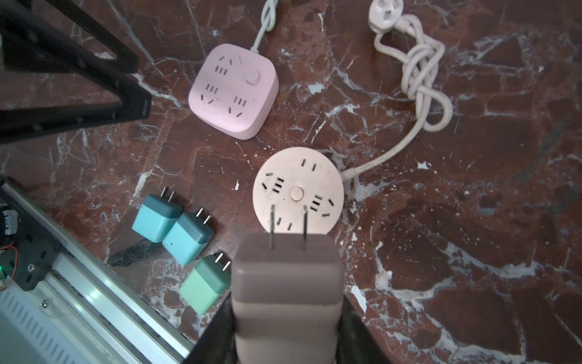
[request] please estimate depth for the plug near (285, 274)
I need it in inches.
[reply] 3 in
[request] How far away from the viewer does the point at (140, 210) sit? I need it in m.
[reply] 0.25 m
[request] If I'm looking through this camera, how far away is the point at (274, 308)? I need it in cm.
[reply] 7 cm
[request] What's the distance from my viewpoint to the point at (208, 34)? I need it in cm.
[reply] 31 cm
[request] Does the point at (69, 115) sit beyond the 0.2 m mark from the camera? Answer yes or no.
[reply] no
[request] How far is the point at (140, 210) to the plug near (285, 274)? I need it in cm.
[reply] 26 cm
